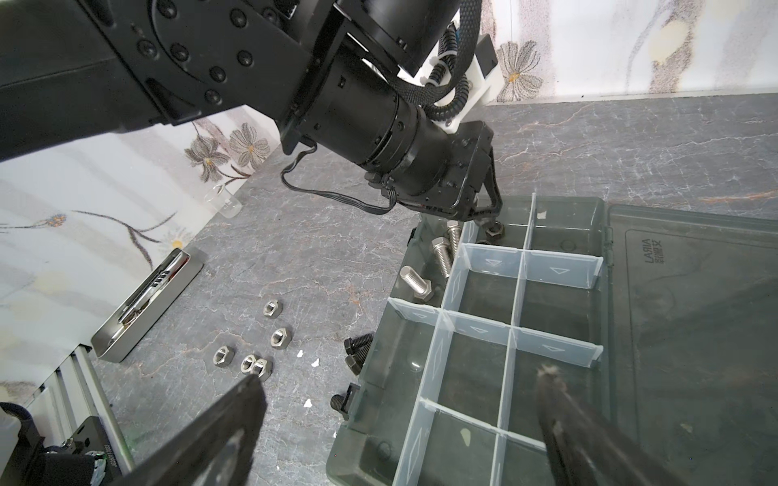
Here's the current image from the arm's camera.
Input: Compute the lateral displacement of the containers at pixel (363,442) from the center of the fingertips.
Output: left by 32 mm
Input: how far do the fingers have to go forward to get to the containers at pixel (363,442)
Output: roughly 91 mm
